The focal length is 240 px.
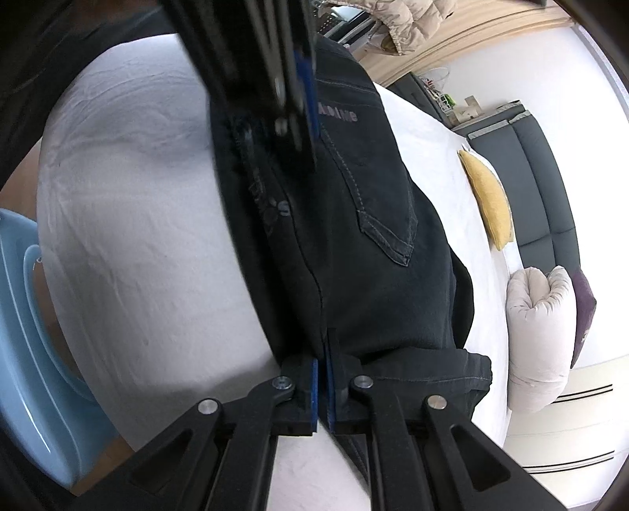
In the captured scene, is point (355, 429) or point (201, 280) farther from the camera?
point (201, 280)

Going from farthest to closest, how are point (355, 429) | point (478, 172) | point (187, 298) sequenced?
point (478, 172) > point (187, 298) > point (355, 429)

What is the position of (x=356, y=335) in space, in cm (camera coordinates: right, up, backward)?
(2.6, -3.8, -14.4)

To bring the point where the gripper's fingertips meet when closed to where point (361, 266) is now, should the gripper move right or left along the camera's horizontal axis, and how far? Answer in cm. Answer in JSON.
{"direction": "right", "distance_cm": 2.9}

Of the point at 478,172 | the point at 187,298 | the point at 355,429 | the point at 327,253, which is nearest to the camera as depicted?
the point at 355,429

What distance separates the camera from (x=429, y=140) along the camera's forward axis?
0.467 m

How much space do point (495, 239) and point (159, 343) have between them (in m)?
0.993

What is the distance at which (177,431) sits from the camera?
0.052 metres

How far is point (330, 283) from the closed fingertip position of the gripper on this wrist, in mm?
32

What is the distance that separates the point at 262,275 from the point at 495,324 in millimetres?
760

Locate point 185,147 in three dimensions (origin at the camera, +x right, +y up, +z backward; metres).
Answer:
(-0.070, 0.068, -0.104)

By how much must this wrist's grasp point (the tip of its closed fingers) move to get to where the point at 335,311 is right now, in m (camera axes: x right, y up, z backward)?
(0.011, 0.014, -0.009)

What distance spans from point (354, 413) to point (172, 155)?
0.466 ft

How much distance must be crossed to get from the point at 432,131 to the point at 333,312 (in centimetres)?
67.2

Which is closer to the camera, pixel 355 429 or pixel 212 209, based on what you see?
pixel 355 429

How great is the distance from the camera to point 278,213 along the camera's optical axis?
121 millimetres

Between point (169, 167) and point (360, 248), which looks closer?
point (169, 167)

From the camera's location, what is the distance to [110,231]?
2.96 inches

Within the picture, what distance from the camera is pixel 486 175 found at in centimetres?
72.3

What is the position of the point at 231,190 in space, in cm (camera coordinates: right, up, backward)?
(-4.6, 4.6, -12.2)

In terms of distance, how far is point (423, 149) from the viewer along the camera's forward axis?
1.296 feet

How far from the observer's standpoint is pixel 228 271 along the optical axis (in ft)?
0.371

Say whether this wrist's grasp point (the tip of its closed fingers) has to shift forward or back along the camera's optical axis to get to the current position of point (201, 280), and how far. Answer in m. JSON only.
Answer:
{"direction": "back", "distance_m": 0.028}

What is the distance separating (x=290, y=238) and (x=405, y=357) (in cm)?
11.1

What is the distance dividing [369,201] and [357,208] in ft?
0.047

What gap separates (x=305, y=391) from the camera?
81 mm

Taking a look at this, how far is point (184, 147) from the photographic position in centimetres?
10.4
